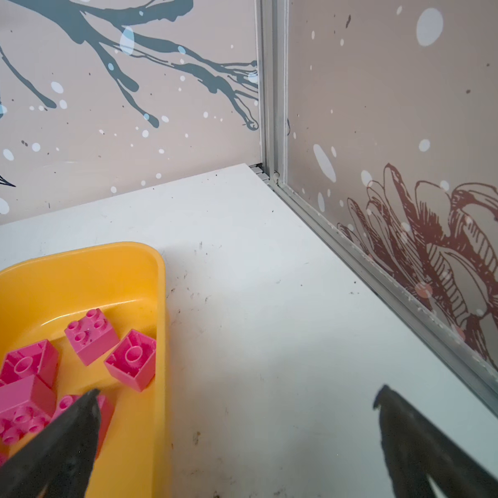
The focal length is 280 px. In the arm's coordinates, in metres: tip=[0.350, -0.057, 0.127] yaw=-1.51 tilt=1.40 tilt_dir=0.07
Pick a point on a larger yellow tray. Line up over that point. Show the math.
Larger yellow tray: at (21, 306)
Where the gripper would land: below the picture
Gap right in the picture: about -0.203 m
Gap up in the picture: about 0.128 m
Picture right, in the arm's axes = (cos(yaw), sin(yaw)) = (cos(-1.51), sin(-1.51)) = (0.061, -0.998)
Picture up, in the arm's axes = (-sin(yaw), cos(yaw)) = (0.998, 0.061)
Move = gap right * picture right + gap up * picture up = -0.203 * (0.061, -0.998) + 0.128 * (0.998, 0.061) = (0.115, 0.210) m
Target = tip + move = (0.350, -0.057) + (0.115, 0.210) = (0.465, 0.153) m
Distance to move = sqrt(0.115^2 + 0.210^2) = 0.239 m
Already lined up (within 0.02 m)? 0.239 >= 0.02, so no
